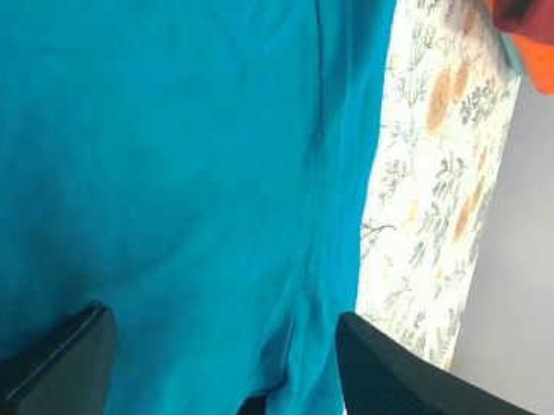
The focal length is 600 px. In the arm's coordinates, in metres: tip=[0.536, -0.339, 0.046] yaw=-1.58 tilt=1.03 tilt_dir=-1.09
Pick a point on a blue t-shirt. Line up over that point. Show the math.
Blue t-shirt: at (56, 108)
Spot straight below the gripper: (155, 295)
Offset right in the image ≈ -0.023 m
Offset up in the image ≈ 0.054 m
Image right, in the arm's axes = (cos(yaw), sin(yaw)) = (cos(-1.58), sin(-1.58)) = (-0.009, -1.000)
Image up, in the arm's axes = (-sin(yaw), cos(yaw)) = (1.000, -0.009)
Move = offset right × image right + offset up × image up = -0.023 × (-0.009, -1.000) + 0.054 × (1.000, -0.009) = (0.054, 0.023) m
Goal = tip + move = (0.536, -0.339) + (0.054, 0.023) = (0.590, -0.316) m
Distance to move = √(0.054² + 0.023²) = 0.059 m
Already lined up (within 0.02 m)? 0.059 ≥ 0.02, so no
